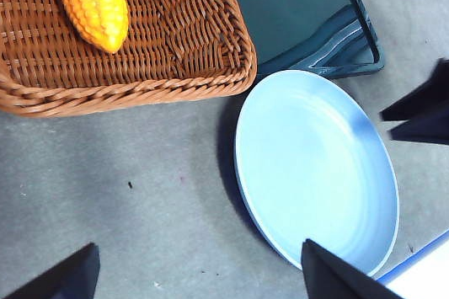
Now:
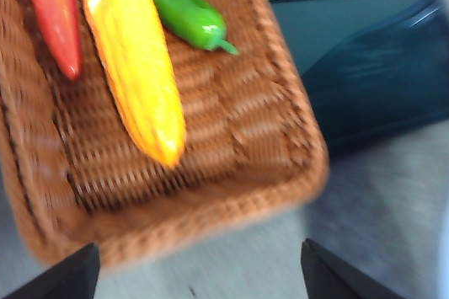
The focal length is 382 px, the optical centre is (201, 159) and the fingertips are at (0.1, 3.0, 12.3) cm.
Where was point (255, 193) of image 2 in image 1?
[196, 80]
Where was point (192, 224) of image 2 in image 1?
[137, 94]
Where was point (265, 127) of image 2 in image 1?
[202, 38]
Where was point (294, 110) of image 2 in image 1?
[228, 19]
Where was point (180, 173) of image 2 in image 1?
[121, 74]
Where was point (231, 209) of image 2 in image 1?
[174, 90]
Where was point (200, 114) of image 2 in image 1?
[140, 27]
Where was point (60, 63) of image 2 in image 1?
out of view
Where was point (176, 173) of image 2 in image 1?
[117, 73]
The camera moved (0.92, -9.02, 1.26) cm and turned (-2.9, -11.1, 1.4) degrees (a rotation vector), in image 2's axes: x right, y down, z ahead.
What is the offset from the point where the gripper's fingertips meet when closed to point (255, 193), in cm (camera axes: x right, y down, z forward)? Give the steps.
Same point in image 1: (196, 80)
Lens distortion: small
Without the rotation = (196, 80) rotated by (2.9, 11.1, -1.4) degrees = (269, 57)
Disparity in y = 57 - 193 = -136 px
Pixels from centre = 57 - 159 = -102 px
Depth = (focal length · move down - pixels from centre · move ahead) / disparity = (382 · (-9.02) - (-102) · 1.26) / (-136) = (-3445.64 - (-128.52)) / (-136) = -3317.12 / (-136) = 24.4 cm
Right of the camera = (x - centre x) · depth / focal length = (255 - 201) · 24.4 / 382 = 3.4 cm
Down from the camera = (y - centre y) · depth / focal length = (193 - 159) · 24.4 / 382 = 2.2 cm
From the fingertips = (right, down, depth) - fingertips = (3.4, 2.2, 24.4) - (0.1, 3.0, 12.3) = (3.3, -0.8, 12.1) cm
Between the fingers? no
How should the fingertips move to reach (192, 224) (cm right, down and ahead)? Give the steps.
Same point in image 1: (137, 94)
Lens distortion: small
Without the rotation = (137, 94) rotated by (2.9, 11.1, -1.4) degrees = (210, 76)
Disparity in y = 76 - 224 = -148 px
Pixels from centre = 76 - 159 = -83 px
Depth = (focal length · move down - pixels from centre · move ahead) / disparity = (382 · (-9.02) - (-83) · 1.26) / (-148) = (-3445.64 - (-104.58)) / (-148) = -3341.06 / (-148) = 22.6 cm
Right of the camera = (x - centre x) · depth / focal length = (192 - 201) · 22.6 / 382 = -0.5 cm
Down from the camera = (y - centre y) · depth / focal length = (224 - 159) · 22.6 / 382 = 3.8 cm
From the fingertips = (right, down, depth) - fingertips = (-0.5, 3.8, 22.6) - (0.1, 3.0, 12.3) = (-0.6, 0.8, 10.3) cm
Between the fingers? no
